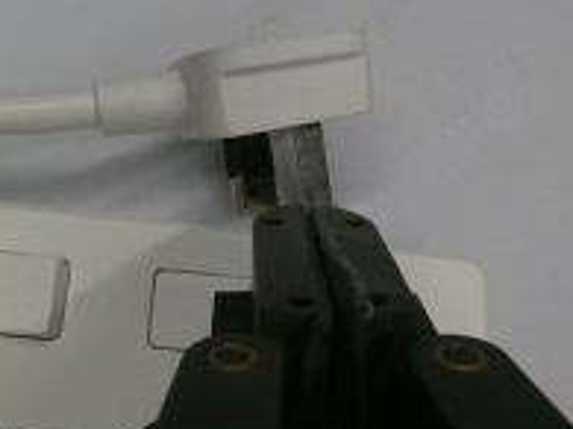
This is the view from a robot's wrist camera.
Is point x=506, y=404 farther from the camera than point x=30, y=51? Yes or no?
No.
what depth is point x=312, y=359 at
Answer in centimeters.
7.6
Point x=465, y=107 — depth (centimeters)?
16.3
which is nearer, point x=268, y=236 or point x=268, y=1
point x=268, y=236
